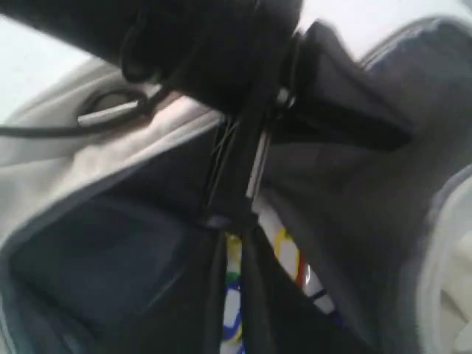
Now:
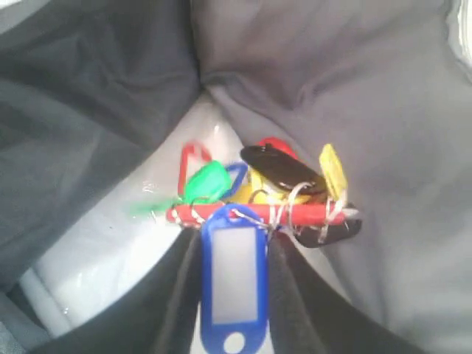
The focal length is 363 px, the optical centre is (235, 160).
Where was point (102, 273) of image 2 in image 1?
hidden
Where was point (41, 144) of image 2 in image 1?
[142, 237]
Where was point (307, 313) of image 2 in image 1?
on the gripper
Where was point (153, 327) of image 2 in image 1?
on the gripper
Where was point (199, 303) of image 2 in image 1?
on the gripper
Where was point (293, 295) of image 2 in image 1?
on the gripper
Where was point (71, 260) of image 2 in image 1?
hidden
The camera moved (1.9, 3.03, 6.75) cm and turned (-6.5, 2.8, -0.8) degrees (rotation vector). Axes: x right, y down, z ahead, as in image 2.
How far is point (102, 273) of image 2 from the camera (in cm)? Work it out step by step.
Match in image 1: hidden, so can't triangulate
Estimated depth: about 23.6 cm
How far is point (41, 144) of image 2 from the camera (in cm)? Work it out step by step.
Match in image 1: (142, 237)
Lens distortion: small
Without the rotation = (142, 237) rotated by (6.5, -2.8, 0.8) degrees = (124, 194)
Parallax in x = 124 - 41 = 83 px
Pixels from centre = 124 - 235 = -111 px
Depth = (focal length * move right - pixels from centre * move ahead) / parallax = (363 * 1.9 - (-111) * 6.75) / 83 = (689.7 - (-749.25)) / 83 = 1438.95 / 83 = 17.3 cm
